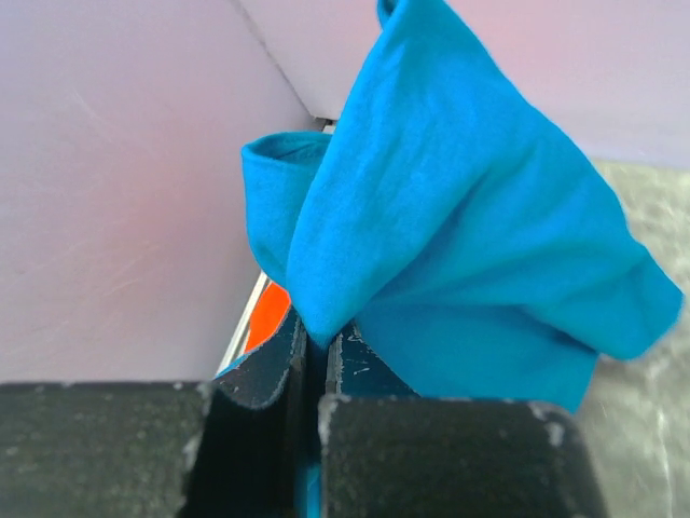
[request] The teal-blue t-shirt near (464,248) and the surface at (228,73): which one is nearer to the camera?
[reply] the teal-blue t-shirt near (464,248)
[request] Which is nearer in depth, the surface at (357,350) or the surface at (100,98)?
[reply] the surface at (357,350)
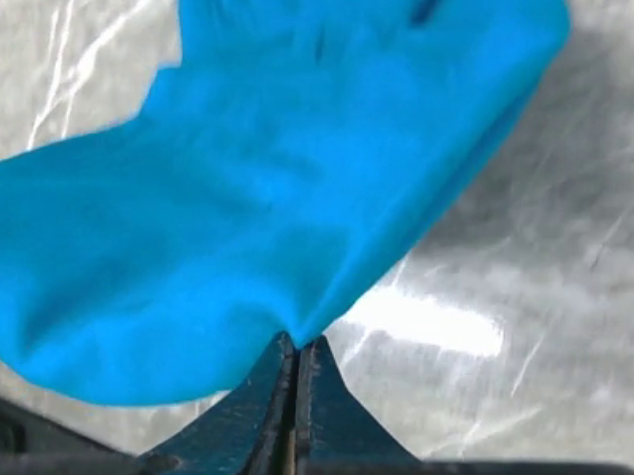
[request] The surface at (398,131) and the surface at (359,370): which one is nearer to the camera?
[reply] the surface at (398,131)
[request] Which is nearer in depth, the surface at (46,405) or the surface at (596,154)?
[reply] the surface at (596,154)
